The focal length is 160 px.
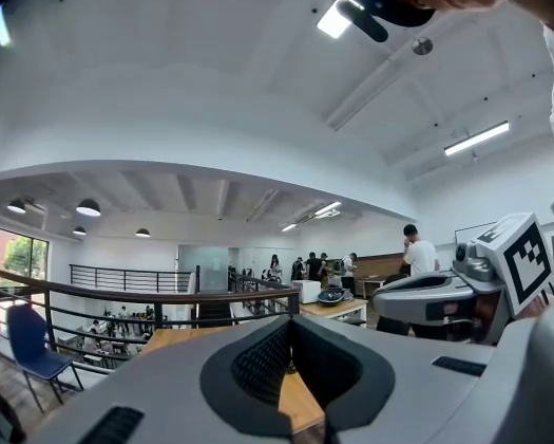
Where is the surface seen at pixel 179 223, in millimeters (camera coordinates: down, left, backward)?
(11, 3644, -5548)

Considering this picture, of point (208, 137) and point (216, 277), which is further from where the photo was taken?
point (216, 277)

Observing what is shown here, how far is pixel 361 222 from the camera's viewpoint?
4753 millimetres

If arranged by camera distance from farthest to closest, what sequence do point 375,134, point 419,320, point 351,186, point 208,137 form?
point 375,134, point 351,186, point 208,137, point 419,320

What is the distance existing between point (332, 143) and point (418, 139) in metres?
1.924

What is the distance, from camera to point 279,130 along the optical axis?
1933mm

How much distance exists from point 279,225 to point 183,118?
479.9 cm

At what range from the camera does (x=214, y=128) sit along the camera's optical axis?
5.187 feet

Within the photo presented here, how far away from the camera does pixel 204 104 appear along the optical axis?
160.6cm

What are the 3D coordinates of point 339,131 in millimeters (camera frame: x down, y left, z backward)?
(-1563, -1037, -2448)

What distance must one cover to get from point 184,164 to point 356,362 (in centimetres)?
168.0

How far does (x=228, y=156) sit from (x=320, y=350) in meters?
1.727

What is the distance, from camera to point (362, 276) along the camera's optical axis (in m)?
4.472

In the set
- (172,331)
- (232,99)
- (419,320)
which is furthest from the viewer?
(232,99)

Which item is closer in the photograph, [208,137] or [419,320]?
[419,320]

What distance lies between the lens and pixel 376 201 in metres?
2.356

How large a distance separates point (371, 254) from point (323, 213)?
6.421ft

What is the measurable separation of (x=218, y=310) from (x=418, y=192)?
722.0 centimetres

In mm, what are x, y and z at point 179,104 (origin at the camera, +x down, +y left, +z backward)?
(-1364, 1117, -1483)

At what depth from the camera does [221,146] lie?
1.550 m

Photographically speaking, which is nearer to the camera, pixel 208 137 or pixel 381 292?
pixel 381 292

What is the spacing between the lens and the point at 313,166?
1987 millimetres

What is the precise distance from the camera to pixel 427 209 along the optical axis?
113.89 inches
